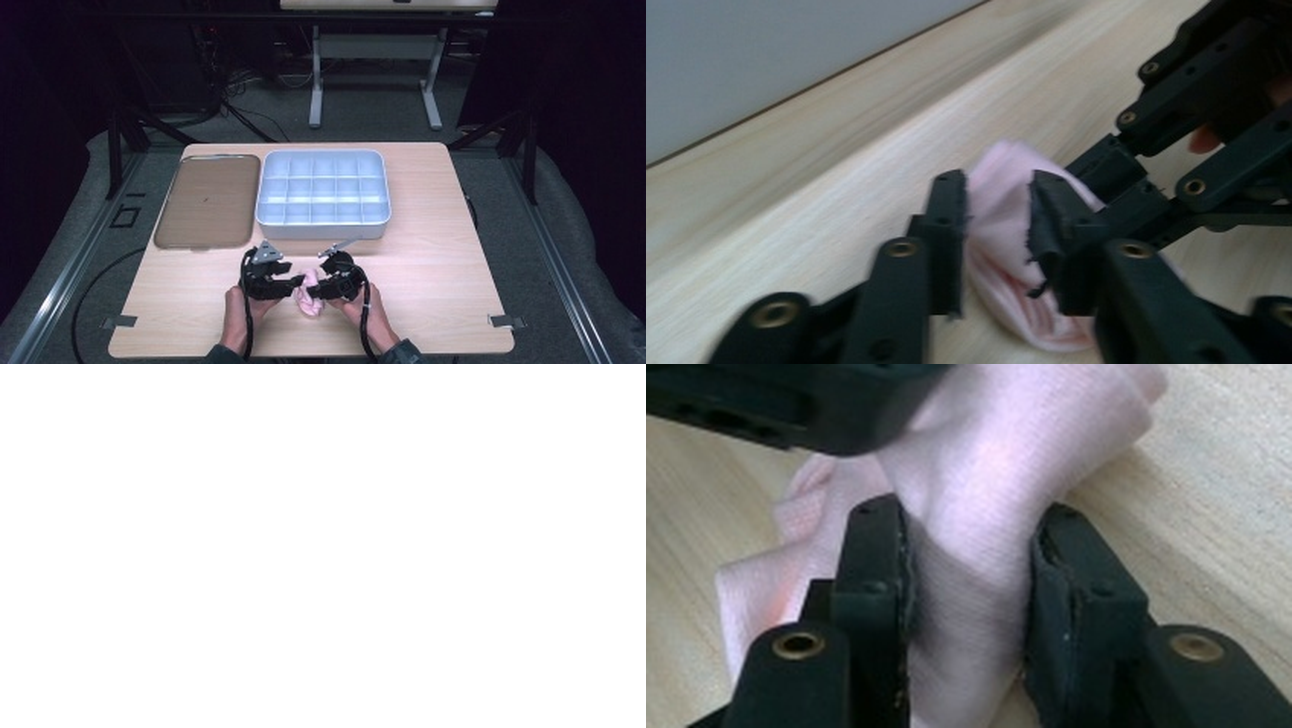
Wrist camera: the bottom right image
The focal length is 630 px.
(1) camera to the pink cloth seen at (x=992, y=471) distance pls
Use a full sentence.
Solution: From the lens, the pink cloth seen at (x=992, y=471) is about 8.0 cm away.
(2) closest to cam between the surface at (x=926, y=557) and the surface at (x=1247, y=417)? Use a full sentence.
Solution: The surface at (x=926, y=557) and the surface at (x=1247, y=417) differ in depth, and the closer of them is the surface at (x=926, y=557).
(3) Tell me how far into the scene the surface at (x=945, y=508) sits, measured from the camera. Use a full sentence.
Solution: The picture puts the surface at (x=945, y=508) at a depth of 8.2 cm.
(4) For the surface at (x=716, y=620) and the surface at (x=1213, y=522), whose distance to the camera is larger? Use a full sentence.
Solution: Comparing the surface at (x=1213, y=522) and the surface at (x=716, y=620), the more distant object is the surface at (x=716, y=620).
(5) How much is the distance from the surface at (x=945, y=508) to the pink cloth seen at (x=992, y=471)? Use a full sentence.
Solution: The pink cloth seen at (x=992, y=471) lies at a distance from the surface at (x=945, y=508) of about 0.8 cm.
